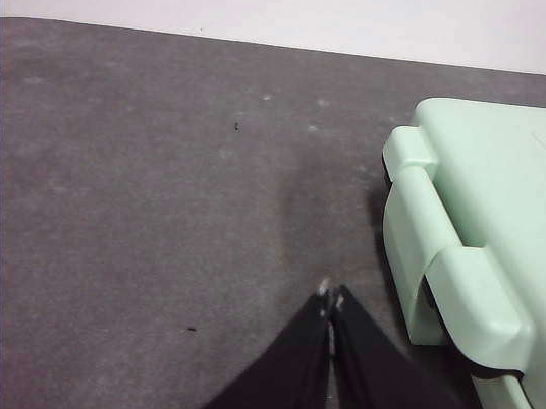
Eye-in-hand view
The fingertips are 11.8cm off the work surface.
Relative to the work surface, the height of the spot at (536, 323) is 8.0cm.
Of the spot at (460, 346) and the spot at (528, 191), the spot at (528, 191) is higher.
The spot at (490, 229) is 8.4cm above the work surface.
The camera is 21.0cm above the work surface.
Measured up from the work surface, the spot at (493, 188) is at 8.8cm.
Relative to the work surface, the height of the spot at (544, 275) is 8.7cm.
